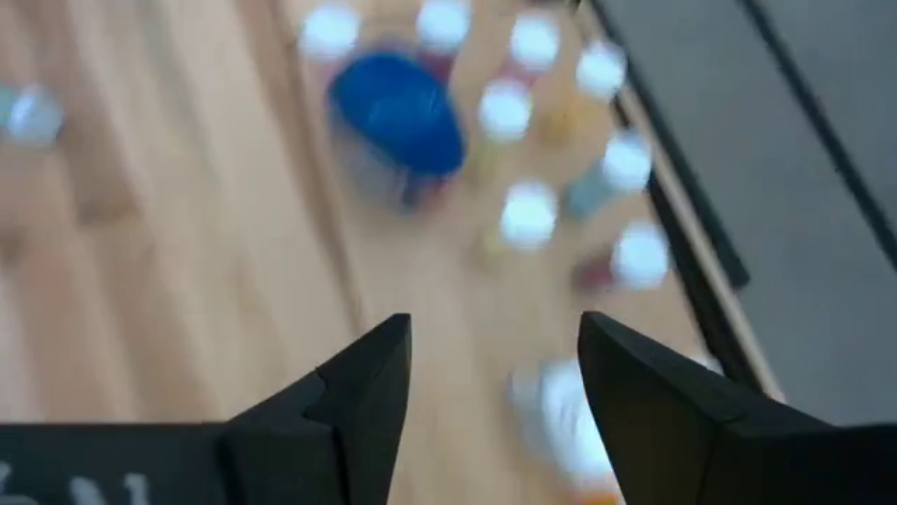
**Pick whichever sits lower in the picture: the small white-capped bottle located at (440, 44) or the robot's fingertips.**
the robot's fingertips

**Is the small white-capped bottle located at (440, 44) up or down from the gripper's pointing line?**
up

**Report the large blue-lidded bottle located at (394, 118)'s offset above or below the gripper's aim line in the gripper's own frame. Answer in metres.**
0.044 up

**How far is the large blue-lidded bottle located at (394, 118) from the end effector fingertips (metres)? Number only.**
0.110

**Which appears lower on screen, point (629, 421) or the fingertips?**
point (629, 421)

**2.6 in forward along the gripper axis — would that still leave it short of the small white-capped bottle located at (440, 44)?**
yes

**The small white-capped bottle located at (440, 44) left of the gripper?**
yes

